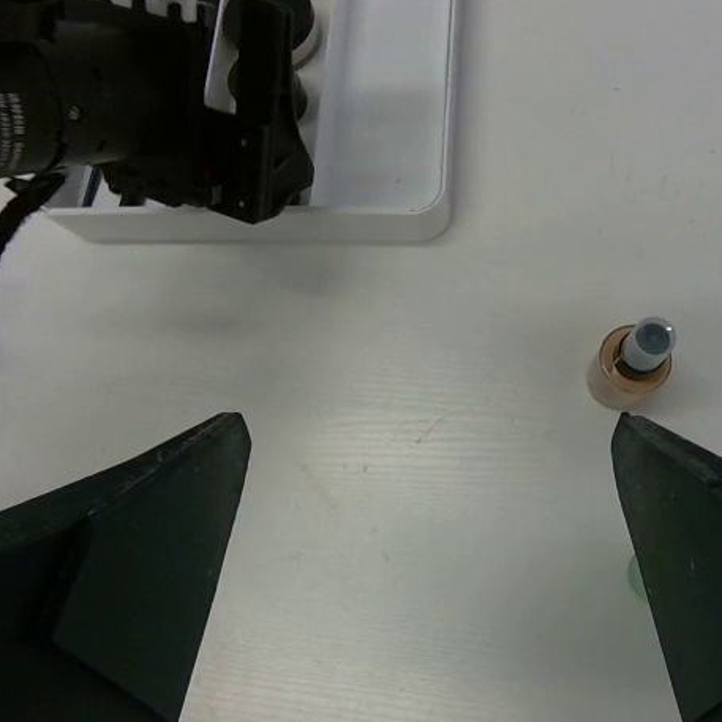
Left of the end effector or right of it, where's the white tray at (379, 78)?

left

